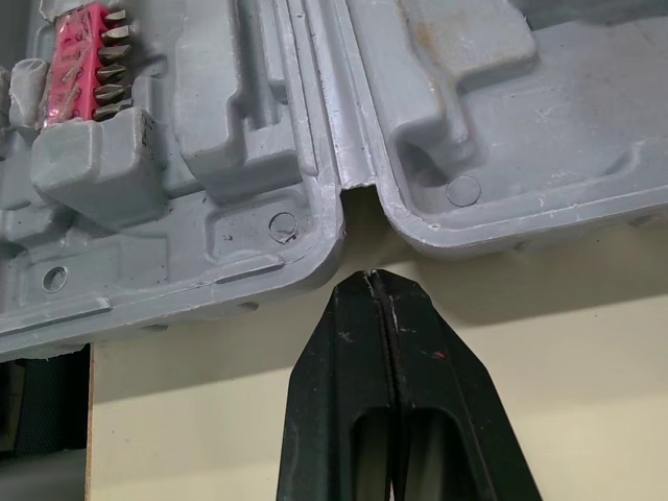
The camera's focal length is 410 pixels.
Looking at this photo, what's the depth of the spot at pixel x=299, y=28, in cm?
Roughly 10.9 cm from the viewpoint.
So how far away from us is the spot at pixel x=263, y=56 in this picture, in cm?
11.4 cm, roughly.
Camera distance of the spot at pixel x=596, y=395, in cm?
8.6 cm or so.
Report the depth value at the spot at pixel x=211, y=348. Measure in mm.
Roughly 107 mm from the viewpoint.
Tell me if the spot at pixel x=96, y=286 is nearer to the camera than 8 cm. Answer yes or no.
no
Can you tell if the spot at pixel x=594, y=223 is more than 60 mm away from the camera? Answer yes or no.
yes
